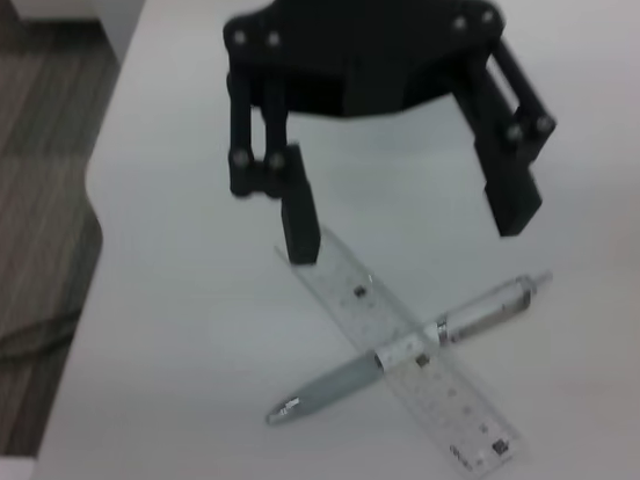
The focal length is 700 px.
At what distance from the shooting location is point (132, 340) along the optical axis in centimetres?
34.4

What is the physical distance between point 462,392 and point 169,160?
22.1 cm

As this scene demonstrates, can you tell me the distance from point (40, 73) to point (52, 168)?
1.052 ft

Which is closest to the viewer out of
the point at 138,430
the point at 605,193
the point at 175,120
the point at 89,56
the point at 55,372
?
the point at 138,430

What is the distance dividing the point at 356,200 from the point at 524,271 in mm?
97

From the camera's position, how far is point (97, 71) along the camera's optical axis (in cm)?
162.9

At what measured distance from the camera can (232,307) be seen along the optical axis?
348 millimetres

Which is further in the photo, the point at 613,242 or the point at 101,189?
the point at 101,189

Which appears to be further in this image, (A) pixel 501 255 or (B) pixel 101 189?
(B) pixel 101 189

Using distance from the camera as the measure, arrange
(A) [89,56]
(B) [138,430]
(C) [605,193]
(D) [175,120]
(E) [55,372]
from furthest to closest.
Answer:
(A) [89,56] > (E) [55,372] > (D) [175,120] > (C) [605,193] > (B) [138,430]

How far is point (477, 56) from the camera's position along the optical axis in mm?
203

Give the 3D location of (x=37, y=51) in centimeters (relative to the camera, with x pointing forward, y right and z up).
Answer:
(169.3, -66.7, 44.6)

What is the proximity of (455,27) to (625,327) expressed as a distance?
0.608 feet

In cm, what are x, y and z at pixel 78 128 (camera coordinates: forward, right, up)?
(152.0, -51.5, 23.9)

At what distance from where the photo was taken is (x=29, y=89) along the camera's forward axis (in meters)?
1.614

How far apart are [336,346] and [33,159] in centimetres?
131.2

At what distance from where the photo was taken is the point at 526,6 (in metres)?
0.464

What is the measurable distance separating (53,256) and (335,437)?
3.704 feet

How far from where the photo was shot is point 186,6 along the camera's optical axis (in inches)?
19.99

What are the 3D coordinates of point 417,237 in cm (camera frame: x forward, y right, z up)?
(36.2, 5.1, 0.2)

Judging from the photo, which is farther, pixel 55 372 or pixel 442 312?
pixel 55 372

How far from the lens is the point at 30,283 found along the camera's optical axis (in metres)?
1.283

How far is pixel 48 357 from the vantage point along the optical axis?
1.188 metres
